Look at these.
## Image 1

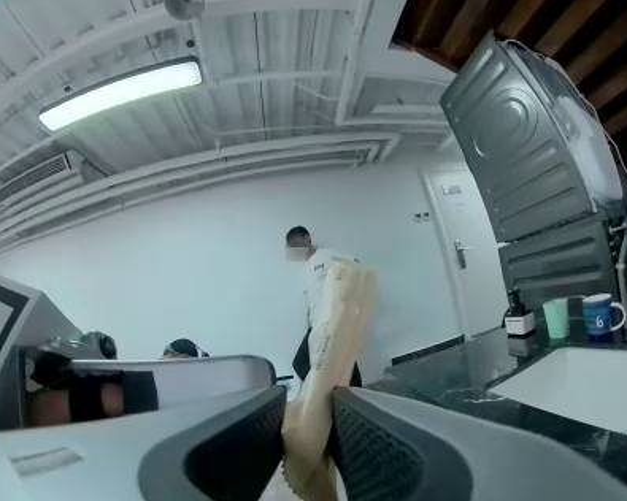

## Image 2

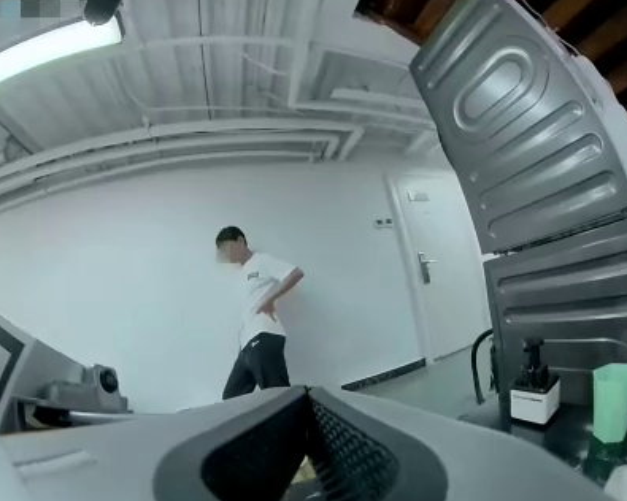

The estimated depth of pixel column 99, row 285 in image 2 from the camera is 155 centimeters.
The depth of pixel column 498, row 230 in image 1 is 92 centimeters.
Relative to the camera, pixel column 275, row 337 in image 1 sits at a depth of 208 centimeters.
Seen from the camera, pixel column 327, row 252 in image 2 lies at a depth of 207 centimeters.
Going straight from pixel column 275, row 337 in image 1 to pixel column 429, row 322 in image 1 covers 154 centimeters.
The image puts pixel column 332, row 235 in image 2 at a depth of 213 centimeters.
